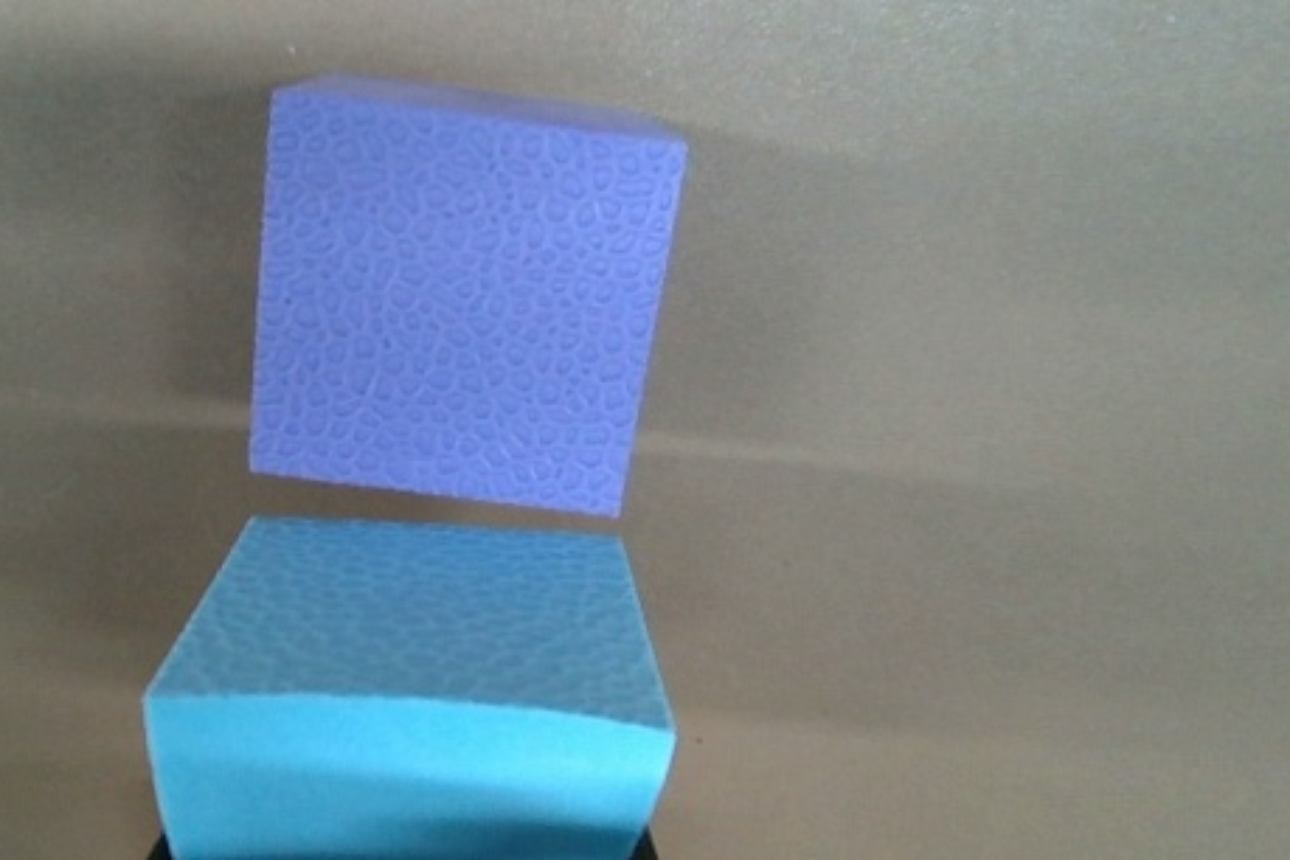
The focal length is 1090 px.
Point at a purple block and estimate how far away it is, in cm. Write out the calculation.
Position in the image: (459, 290)
Edge pixels: (259, 270), (655, 322)
Apparent span = √((655 − 259)² + (322 − 270)²) = 399 px
Actual span ≈ 5.9 cm
Depth = focal length × actual span / apparent span = 1090 × 5.9 / 399 = 16.1 cm
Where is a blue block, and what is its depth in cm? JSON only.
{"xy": [414, 782], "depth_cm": 12.4}
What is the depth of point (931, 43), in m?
0.203
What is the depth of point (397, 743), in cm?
12.3
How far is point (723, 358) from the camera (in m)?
0.227
